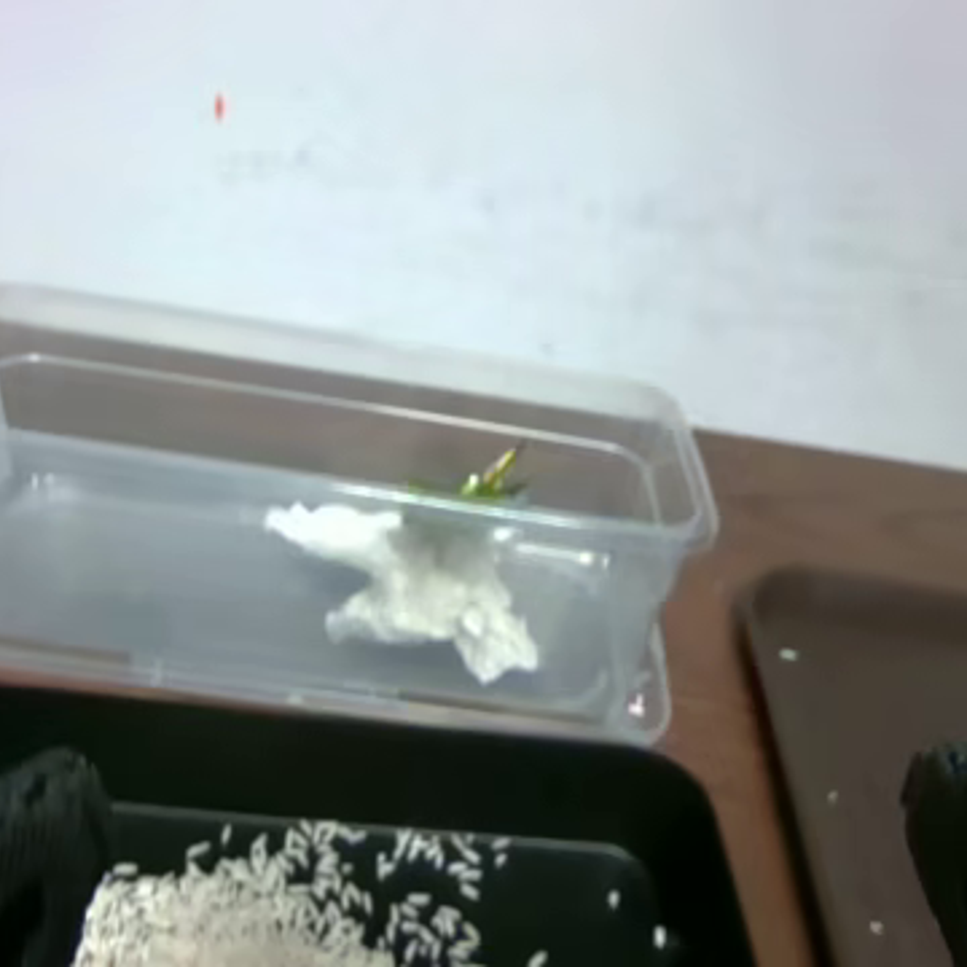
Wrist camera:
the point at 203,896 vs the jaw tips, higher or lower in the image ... lower
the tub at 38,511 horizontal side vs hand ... left
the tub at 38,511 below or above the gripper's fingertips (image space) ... above
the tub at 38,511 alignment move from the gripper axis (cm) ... 16.3 to the left / 7.1 down
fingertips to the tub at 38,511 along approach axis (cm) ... 20.0
